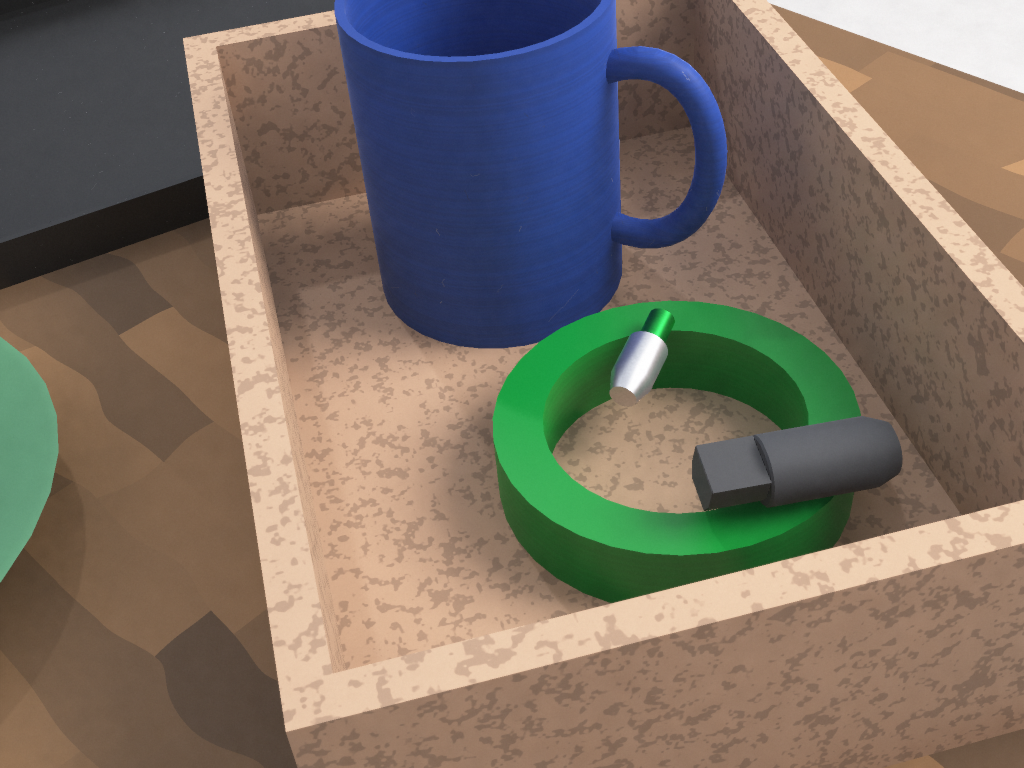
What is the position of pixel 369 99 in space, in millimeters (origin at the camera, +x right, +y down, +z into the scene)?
(-43, -86, 407)

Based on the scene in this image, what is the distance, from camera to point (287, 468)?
0.316 metres

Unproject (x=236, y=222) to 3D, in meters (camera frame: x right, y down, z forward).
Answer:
(-0.080, -0.047, 0.392)

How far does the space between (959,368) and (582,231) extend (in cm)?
12.9

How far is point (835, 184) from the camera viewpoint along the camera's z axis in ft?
1.375

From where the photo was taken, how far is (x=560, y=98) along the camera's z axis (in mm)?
398

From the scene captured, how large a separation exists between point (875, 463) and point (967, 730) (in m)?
0.069

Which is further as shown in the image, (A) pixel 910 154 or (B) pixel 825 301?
(A) pixel 910 154

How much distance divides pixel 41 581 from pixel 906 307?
264mm

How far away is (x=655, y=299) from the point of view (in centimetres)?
46.6

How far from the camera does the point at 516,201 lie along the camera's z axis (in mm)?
414

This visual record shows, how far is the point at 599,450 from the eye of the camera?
414mm

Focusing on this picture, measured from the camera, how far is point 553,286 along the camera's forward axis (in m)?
0.441

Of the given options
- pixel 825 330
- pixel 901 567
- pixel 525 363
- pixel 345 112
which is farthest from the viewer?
pixel 345 112

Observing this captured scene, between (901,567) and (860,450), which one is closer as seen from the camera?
(901,567)

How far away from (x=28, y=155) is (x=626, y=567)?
34.7 centimetres

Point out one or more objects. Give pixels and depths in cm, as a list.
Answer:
- plug (797, 463): 34.7 cm

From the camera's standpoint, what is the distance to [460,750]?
280 millimetres
